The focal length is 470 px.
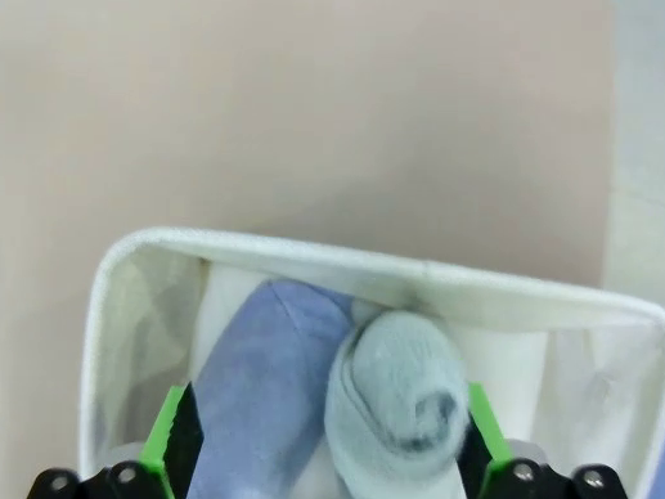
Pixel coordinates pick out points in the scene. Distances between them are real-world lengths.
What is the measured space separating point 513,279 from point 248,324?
5.91 inches

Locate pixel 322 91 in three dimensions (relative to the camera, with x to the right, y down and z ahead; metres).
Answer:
(-0.007, -0.115, 0.327)

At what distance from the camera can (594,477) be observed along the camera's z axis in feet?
0.280

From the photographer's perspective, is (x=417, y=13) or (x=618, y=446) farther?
(x=417, y=13)

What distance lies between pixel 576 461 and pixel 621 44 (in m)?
1.503

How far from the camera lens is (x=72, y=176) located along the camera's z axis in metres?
0.325

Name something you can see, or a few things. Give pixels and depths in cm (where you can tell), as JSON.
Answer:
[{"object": "grey-green cone", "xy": [398, 392]}, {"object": "light blue cone", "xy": [256, 399], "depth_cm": 22.6}]

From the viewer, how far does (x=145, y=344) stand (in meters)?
0.233

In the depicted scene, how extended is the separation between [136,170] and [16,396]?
0.715 feet

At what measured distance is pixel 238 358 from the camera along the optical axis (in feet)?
0.796

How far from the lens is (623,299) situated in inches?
7.23

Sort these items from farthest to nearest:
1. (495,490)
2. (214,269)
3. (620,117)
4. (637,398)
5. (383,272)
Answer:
(620,117) > (214,269) > (637,398) > (383,272) > (495,490)

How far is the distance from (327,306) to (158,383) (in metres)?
0.112

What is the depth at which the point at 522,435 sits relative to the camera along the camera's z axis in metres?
0.307

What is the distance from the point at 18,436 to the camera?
1.027ft

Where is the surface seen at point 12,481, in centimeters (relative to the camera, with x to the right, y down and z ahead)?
(-28.6, 20.6, 31.1)

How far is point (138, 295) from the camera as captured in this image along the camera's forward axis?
0.701 feet

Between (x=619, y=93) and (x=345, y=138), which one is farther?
(x=619, y=93)
